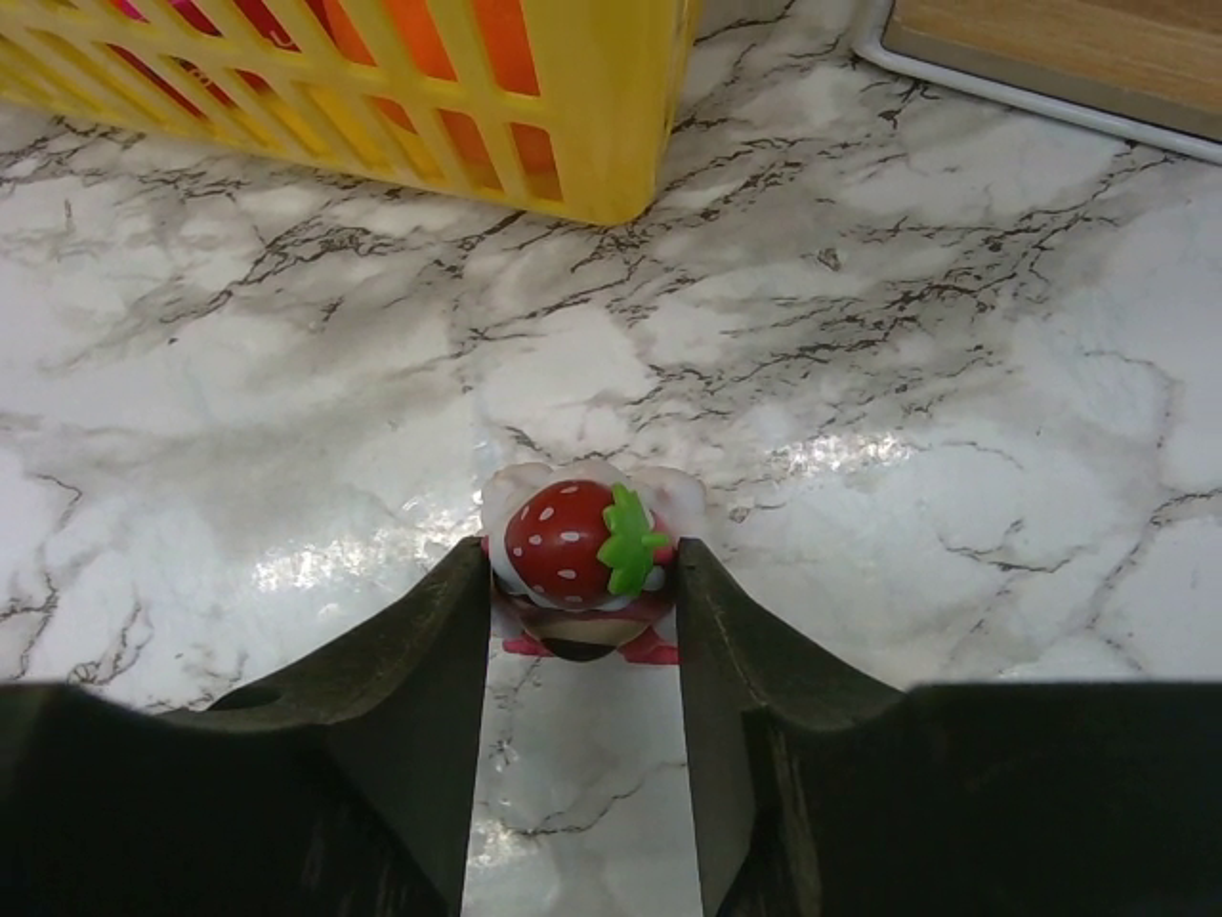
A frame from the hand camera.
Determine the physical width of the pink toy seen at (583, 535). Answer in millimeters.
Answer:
33
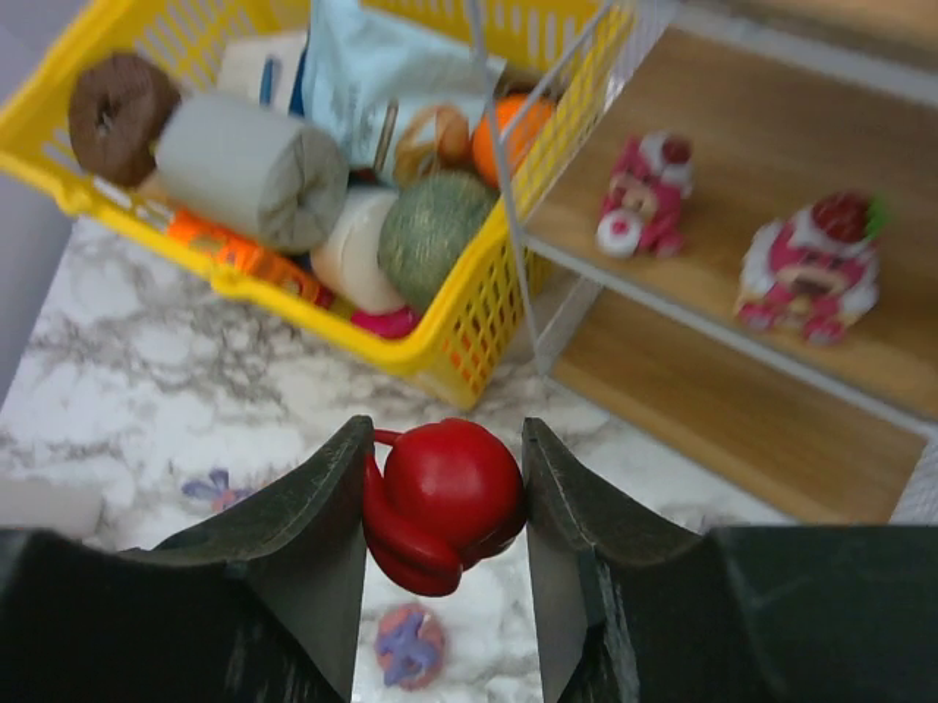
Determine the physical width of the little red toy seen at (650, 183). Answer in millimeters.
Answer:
34
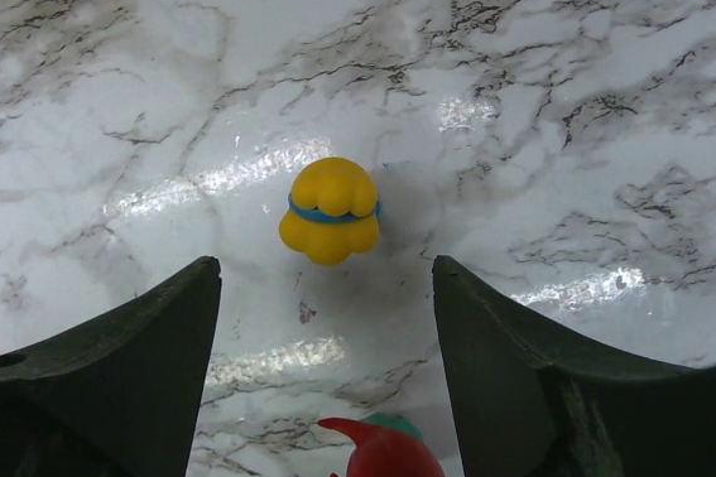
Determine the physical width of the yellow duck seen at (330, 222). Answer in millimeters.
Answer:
28
